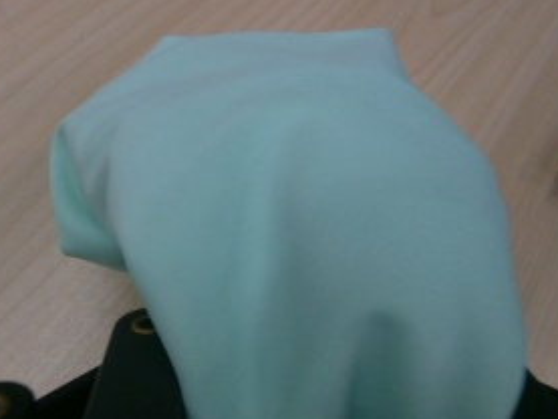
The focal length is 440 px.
Input: the depth at the spot at pixel 546,178?
Output: 8.7 in
Input: Camera-to-spot at pixel 73,264 range?
Output: 6.0 in
Input: depth from camera for the spot at pixel 506,190
Output: 8.3 in
Input: How far back from the lens is the spot at pixel 289,403?
Output: 2.5 in
Input: Calculate the distance from the spot at pixel 506,190 to the spot at pixel 289,403.
Output: 7.3 in
Input: From where the camera is, is the spot at pixel 97,295 the more distant one compared to the spot at pixel 552,170?
Output: no
